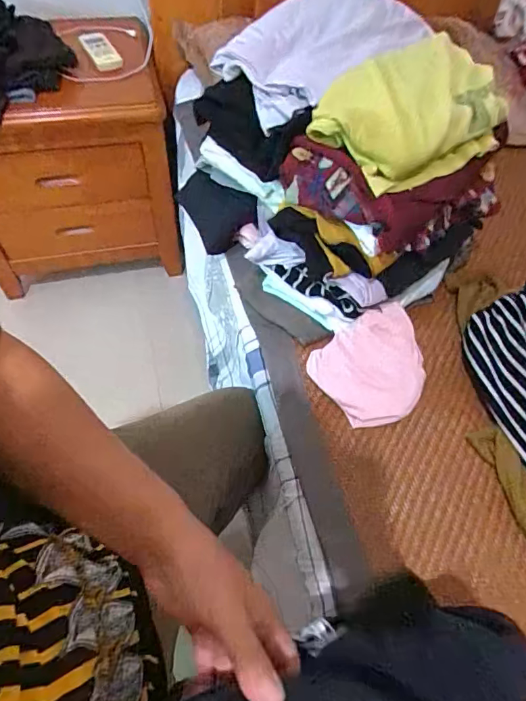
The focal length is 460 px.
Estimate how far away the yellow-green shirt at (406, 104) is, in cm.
50.2
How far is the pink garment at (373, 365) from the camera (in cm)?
57.5
